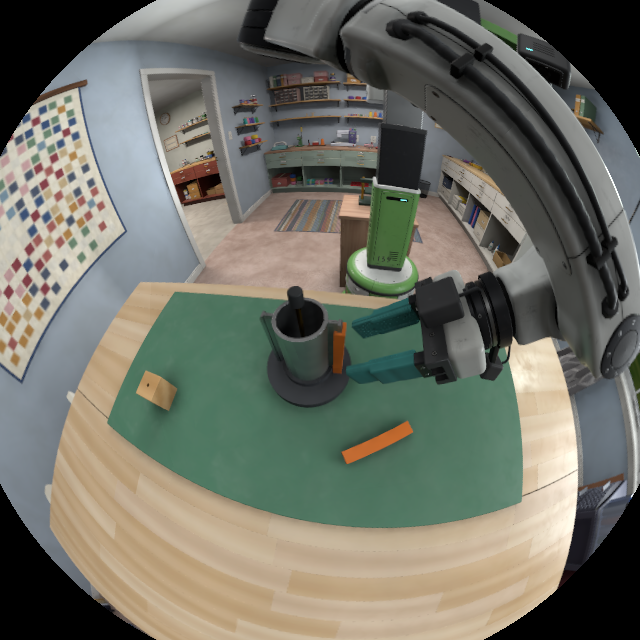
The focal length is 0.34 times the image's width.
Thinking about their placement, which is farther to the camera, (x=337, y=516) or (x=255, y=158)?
(x=255, y=158)

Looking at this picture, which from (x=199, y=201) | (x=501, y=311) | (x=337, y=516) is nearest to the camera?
(x=501, y=311)

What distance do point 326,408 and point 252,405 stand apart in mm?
100

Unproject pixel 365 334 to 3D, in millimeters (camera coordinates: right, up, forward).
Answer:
(55, -18, 259)

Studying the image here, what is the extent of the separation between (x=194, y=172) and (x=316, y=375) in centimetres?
452.6

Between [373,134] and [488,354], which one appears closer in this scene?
[488,354]

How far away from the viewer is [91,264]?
29.95 inches

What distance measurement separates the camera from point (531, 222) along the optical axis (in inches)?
2.67

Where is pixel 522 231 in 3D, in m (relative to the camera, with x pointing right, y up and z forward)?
(1.685, 0.736, 1.129)

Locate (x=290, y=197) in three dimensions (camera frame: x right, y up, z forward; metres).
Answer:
(-0.472, 1.958, 3.063)

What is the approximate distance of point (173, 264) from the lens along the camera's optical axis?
156.0cm

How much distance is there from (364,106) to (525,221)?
4002 mm

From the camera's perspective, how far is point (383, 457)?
0.717 ft

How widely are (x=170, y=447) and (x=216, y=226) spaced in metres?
3.085

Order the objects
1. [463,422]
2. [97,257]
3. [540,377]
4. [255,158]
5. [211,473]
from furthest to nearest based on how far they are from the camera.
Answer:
[255,158]
[97,257]
[540,377]
[463,422]
[211,473]

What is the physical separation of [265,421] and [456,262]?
2341mm

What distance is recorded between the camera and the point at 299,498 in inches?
7.55

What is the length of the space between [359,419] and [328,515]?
0.426 feet

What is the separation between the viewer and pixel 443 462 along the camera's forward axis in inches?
7.97

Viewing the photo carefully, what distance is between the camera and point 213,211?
9.965ft

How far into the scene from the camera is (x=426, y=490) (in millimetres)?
183

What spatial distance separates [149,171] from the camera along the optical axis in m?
1.000
